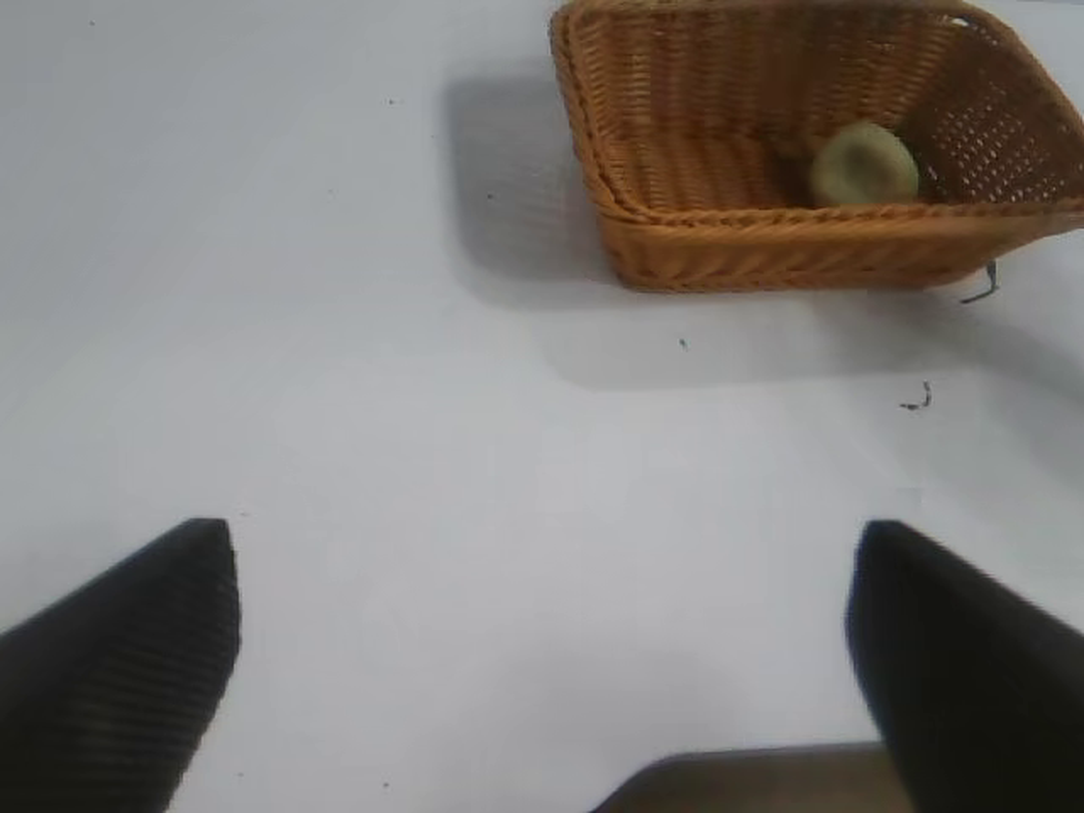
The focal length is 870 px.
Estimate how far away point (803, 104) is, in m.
0.515
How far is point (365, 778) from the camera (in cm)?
29.8
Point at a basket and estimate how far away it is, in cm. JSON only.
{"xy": [746, 222], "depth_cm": 37.6}
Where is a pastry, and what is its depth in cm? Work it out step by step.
Pixel: (864, 165)
Edges: (812, 163), (915, 163)
Apparent size = 915 − 812 = 103 px
Actual size ≈ 5.3 cm
Distance from the camera = focal length × actual size / apparent size = 870 × 5.3 / 103 = 44.8 cm
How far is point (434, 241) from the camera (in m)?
0.450
